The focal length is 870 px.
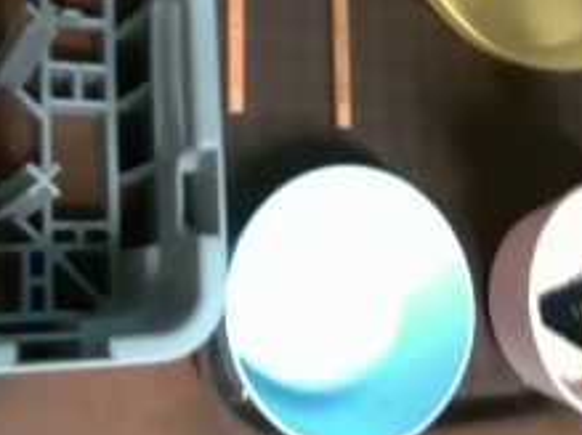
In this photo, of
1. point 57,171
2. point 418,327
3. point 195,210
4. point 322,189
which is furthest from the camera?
point 418,327

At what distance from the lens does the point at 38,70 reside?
34.8 centimetres

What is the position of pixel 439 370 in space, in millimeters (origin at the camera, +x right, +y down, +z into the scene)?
(65, 67, 391)

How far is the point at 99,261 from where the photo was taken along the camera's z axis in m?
0.35

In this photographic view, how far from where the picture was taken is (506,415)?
45.2cm

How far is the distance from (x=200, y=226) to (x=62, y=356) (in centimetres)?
6.2

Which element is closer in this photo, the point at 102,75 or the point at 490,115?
the point at 102,75

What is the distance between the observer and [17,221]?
33.8cm

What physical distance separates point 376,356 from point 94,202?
0.15 m

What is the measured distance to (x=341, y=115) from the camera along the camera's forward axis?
425 millimetres

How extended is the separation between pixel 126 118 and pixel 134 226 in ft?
0.15

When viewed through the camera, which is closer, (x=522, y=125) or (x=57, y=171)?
(x=57, y=171)

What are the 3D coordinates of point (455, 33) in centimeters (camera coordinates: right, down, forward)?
(8.8, -9.9, 46.4)

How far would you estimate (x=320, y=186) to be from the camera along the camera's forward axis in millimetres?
375

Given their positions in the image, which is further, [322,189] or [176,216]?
[322,189]

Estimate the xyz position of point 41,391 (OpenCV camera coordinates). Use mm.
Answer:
(-103, 71, 352)

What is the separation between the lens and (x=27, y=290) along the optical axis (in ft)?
1.10

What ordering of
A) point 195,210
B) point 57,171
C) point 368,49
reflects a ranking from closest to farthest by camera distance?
point 195,210, point 57,171, point 368,49

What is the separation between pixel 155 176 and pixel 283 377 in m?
0.12

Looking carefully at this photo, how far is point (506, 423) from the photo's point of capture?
1.492 ft

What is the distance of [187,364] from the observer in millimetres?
382

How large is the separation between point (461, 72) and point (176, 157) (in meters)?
0.21

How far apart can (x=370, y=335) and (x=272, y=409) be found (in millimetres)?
69
